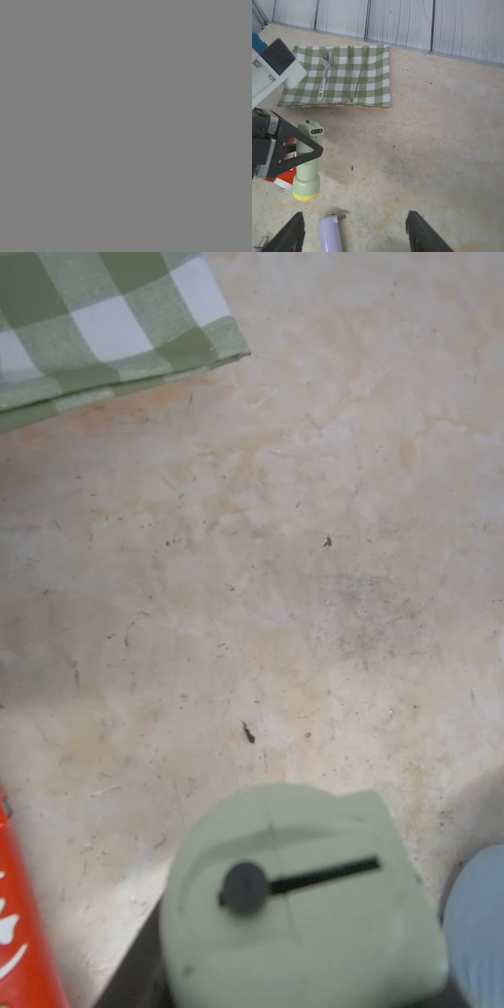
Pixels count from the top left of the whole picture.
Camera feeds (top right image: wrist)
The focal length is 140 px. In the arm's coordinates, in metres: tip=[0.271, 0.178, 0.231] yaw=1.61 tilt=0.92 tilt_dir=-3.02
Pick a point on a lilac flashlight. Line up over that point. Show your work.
Lilac flashlight: pixel (330, 233)
Where the gripper would land: (369, 210)
Offset right in the image: about -0.069 m
Offset up in the image: about -0.033 m
Image right, in the arm's axes = (cos(yaw), sin(yaw)) = (cos(1.61), sin(1.61)) = (-0.039, 0.999)
Image up, in the arm's axes = (-sin(yaw), cos(yaw)) = (-0.999, -0.039)
Move = offset right * image right + offset up * image up = -0.069 * (-0.039, 0.999) + (-0.033) * (-0.999, -0.039) = (0.036, -0.068) m
New position = tip + move = (0.271, 0.178) + (0.036, -0.068) = (0.307, 0.110) m
Length of the move = sqrt(0.036^2 + (-0.068)^2) = 0.077 m
Lined up before moving (within 0.02 m)? 0.077 >= 0.02, so no
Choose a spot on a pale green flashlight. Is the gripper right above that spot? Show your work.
Pale green flashlight: pixel (306, 174)
Where the gripper would land: (369, 210)
Offset right in the image: about -0.091 m
Offset up in the image: about 0.048 m
Image right, in the arm's axes = (cos(yaw), sin(yaw)) = (cos(1.61), sin(1.61)) = (-0.039, 0.999)
Image up, in the arm's axes = (-sin(yaw), cos(yaw)) = (-0.999, -0.039)
Move = offset right * image right + offset up * image up = -0.091 * (-0.039, 0.999) + 0.048 * (-0.999, -0.039) = (-0.044, -0.093) m
New position = tip + move = (0.271, 0.178) + (-0.044, -0.093) = (0.227, 0.085) m
Length of the move = sqrt((-0.044)^2 + (-0.093)^2) = 0.103 m
Lined up (within 0.02 m)? 0.103 >= 0.02, so no
